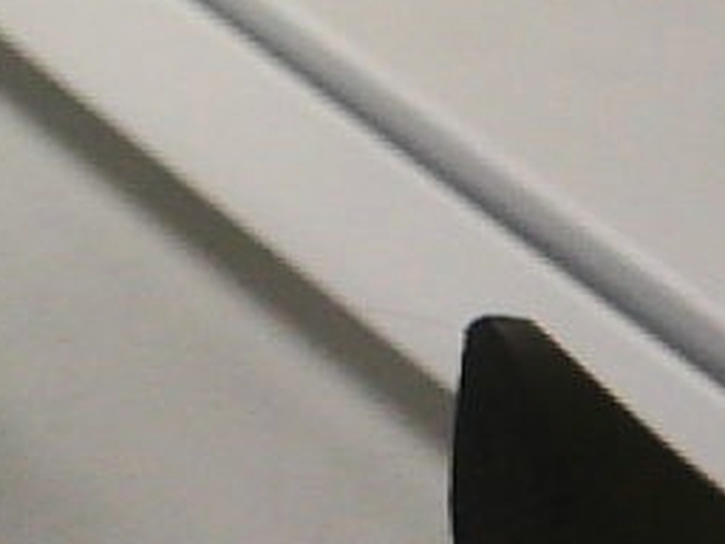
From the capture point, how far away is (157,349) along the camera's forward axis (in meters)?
0.499

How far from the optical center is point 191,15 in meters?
0.235

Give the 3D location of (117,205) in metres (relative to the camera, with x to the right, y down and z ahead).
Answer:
(-0.090, -0.024, 0.513)

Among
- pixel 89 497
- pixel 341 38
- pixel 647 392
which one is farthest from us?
pixel 89 497

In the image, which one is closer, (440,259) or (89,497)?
(440,259)

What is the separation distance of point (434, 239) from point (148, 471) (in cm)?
27.8

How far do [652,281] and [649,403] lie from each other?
0.020 m

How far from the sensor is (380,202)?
0.229m

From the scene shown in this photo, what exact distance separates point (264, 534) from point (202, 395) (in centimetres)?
5.1

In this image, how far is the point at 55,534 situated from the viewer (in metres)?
0.470

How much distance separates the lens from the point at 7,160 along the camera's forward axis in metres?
0.506

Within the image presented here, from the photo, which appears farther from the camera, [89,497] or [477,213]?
[89,497]

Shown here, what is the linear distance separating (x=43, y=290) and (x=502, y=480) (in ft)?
1.320

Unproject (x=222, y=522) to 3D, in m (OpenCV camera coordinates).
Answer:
(-0.047, 0.083, 0.483)

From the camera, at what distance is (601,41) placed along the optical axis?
25.9 cm

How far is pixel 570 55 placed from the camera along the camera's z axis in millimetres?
254

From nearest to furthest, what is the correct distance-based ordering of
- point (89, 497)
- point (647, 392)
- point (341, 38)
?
point (647, 392), point (341, 38), point (89, 497)

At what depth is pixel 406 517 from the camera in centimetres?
49.0

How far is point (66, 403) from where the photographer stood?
483 mm

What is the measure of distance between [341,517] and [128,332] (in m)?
0.095

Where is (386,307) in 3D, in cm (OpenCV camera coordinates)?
(0.4, 0.6, 23.2)

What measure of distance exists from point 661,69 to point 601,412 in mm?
165
